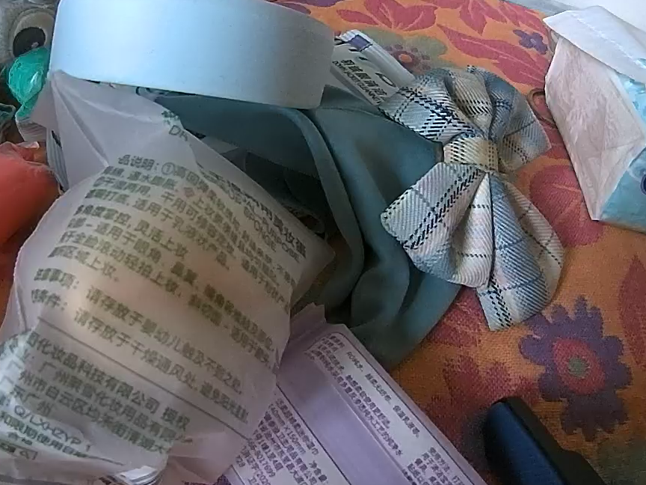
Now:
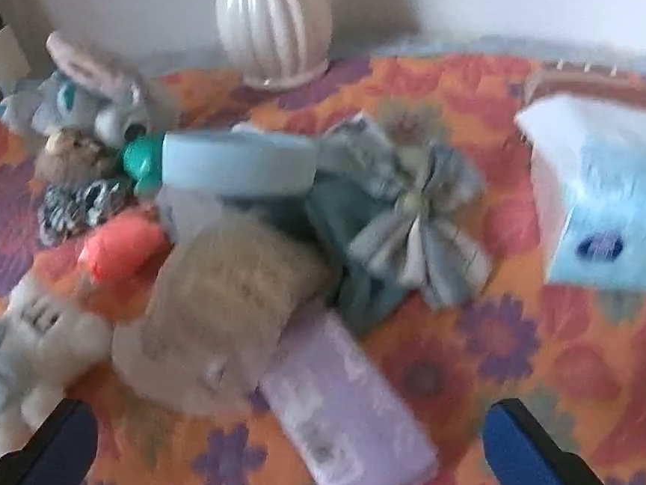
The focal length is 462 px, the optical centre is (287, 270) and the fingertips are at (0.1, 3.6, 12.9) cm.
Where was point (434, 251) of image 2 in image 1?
[504, 228]
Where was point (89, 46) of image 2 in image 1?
out of view
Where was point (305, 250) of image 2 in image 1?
[297, 215]
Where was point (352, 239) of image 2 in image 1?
[390, 200]
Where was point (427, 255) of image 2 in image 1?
[495, 235]
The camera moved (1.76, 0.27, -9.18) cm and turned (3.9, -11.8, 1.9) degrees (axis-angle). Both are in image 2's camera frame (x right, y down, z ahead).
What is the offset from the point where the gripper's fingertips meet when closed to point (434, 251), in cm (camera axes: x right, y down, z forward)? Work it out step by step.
Match in image 1: (504, 228)
Lens distortion: large, but it mostly cancels out here
With the camera's turn undone = (504, 228) rotated by (-3.9, 11.8, -1.9) degrees = (632, 246)
Disparity in x = 632 - 434 = 198 px
Pixels from centre = 632 - 287 = 345 px
Depth = (focal length * move right - pixels from centre * move ahead) / disparity = (462 * 1.76 - 345 * (-9.18)) / 198 = (813.12 - (-3167.1)) / 198 = 3980.22 / 198 = 20.1 cm
Right of the camera ≈ 6.6 cm
Down from the camera ≈ -0.9 cm
From the fingertips = (right, down, depth) - fingertips = (6.6, -0.9, 20.1) - (0.1, 3.6, 12.9) = (6.5, -4.5, 7.2) cm
Between the fingers? no
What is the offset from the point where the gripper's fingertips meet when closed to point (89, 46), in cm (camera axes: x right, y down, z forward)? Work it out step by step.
Match in image 1: out of view, so can't triangulate
Depth ≈ 23.0 cm
Right of the camera ≈ -11.6 cm
Down from the camera ≈ -13.1 cm
From the fingertips = (right, down, depth) - fingertips = (-11.6, -13.1, 23.0) - (0.1, 3.6, 12.9) = (-11.7, -16.7, 10.1) cm
Between the fingers? no
